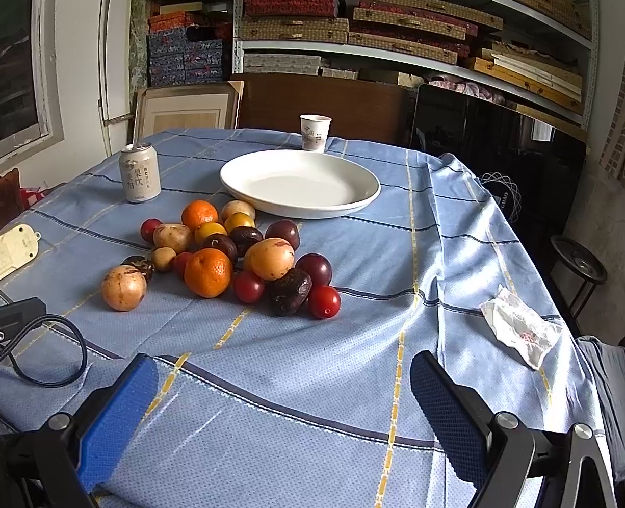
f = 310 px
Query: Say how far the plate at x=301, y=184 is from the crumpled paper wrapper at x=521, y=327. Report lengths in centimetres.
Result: 40.6
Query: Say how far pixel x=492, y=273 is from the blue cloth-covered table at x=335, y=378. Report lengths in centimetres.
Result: 27.0
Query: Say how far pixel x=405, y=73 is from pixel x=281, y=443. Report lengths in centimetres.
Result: 161.9
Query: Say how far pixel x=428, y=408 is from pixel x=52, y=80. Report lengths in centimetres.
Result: 174.4
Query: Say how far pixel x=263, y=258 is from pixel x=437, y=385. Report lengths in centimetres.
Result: 21.1
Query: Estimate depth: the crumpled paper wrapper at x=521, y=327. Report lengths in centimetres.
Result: 28.1
